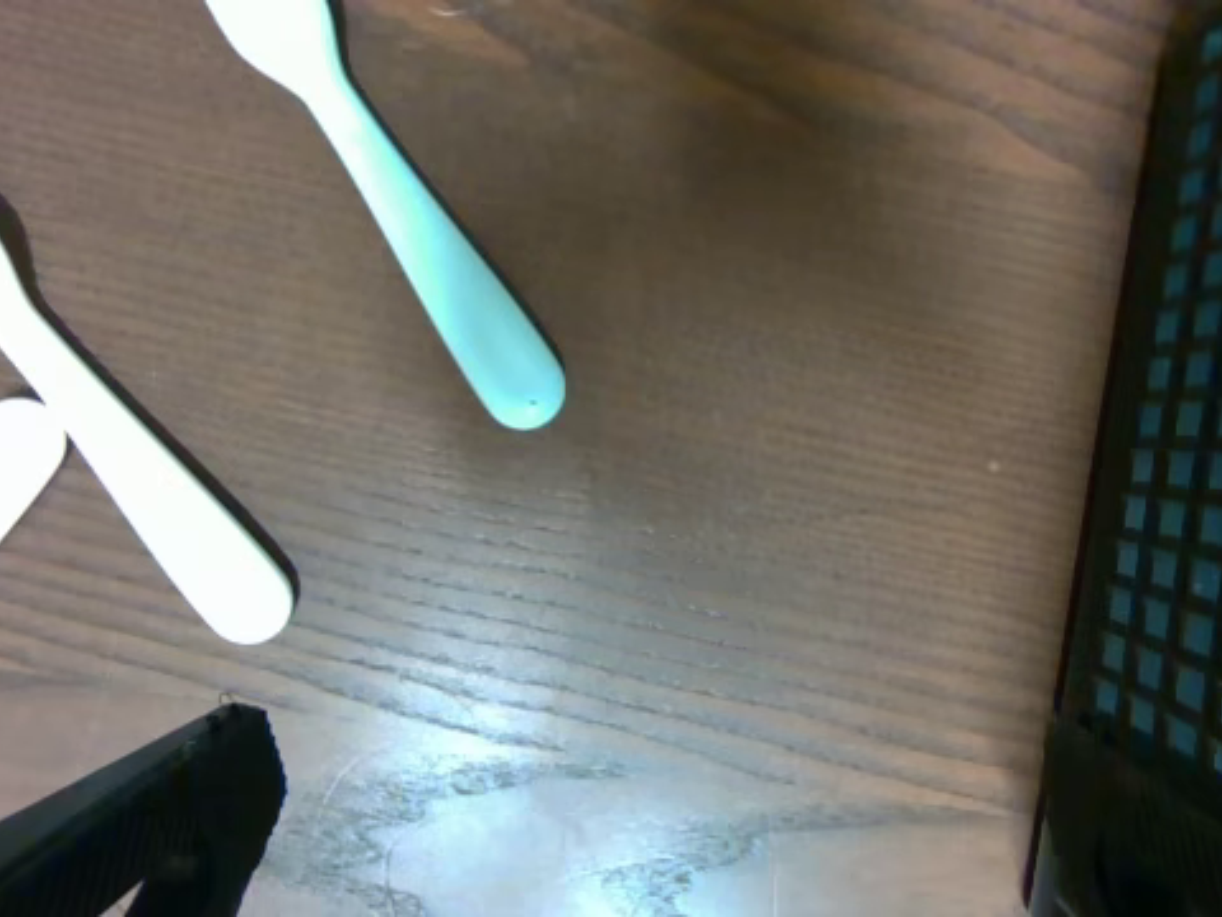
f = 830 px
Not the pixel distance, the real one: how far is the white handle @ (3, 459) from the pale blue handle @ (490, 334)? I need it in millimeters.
It comes to 128 millimeters.

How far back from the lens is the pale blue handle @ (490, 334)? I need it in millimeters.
It's roughly 217 millimeters from the lens.

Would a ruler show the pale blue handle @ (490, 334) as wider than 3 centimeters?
No

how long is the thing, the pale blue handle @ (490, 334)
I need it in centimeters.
10.2 centimeters end to end.

